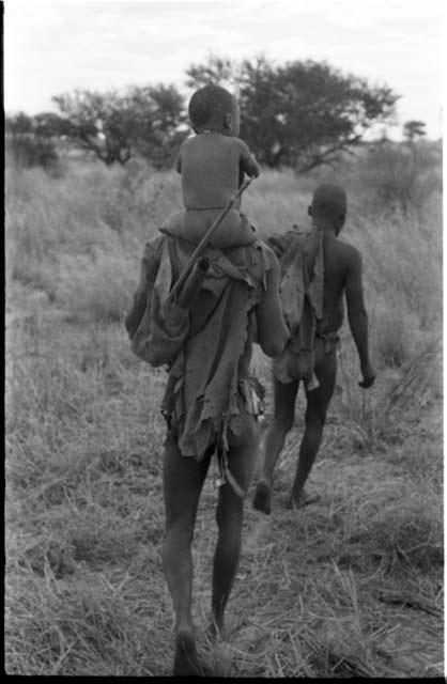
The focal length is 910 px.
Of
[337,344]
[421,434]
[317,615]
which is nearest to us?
[317,615]

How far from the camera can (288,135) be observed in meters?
17.5

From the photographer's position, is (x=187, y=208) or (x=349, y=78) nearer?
(x=187, y=208)

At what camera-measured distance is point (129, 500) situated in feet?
13.4

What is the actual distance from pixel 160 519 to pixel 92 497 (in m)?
0.41

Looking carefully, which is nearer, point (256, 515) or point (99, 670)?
point (99, 670)

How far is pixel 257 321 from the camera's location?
2609mm

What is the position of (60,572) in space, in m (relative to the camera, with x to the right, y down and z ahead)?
(-0.64, 0.90, 3.54)

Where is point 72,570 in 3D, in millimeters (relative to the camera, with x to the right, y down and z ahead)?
(-591, 892, 3541)

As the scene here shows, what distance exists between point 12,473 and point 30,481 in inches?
3.7

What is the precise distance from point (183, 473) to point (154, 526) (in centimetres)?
130

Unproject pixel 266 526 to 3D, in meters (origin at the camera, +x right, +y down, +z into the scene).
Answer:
(0.19, 0.79, 3.90)

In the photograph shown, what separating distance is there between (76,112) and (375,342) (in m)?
17.5

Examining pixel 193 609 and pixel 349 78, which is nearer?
pixel 193 609

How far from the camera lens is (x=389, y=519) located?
3758 mm

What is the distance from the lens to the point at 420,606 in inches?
129

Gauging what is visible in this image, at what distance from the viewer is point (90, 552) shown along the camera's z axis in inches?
144

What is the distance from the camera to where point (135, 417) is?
16.6ft

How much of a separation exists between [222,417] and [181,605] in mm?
541

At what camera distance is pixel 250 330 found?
2.59 m

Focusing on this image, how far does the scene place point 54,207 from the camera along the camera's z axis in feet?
39.8

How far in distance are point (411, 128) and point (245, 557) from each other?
952cm

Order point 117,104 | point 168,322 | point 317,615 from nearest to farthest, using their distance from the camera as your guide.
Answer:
point 168,322, point 317,615, point 117,104
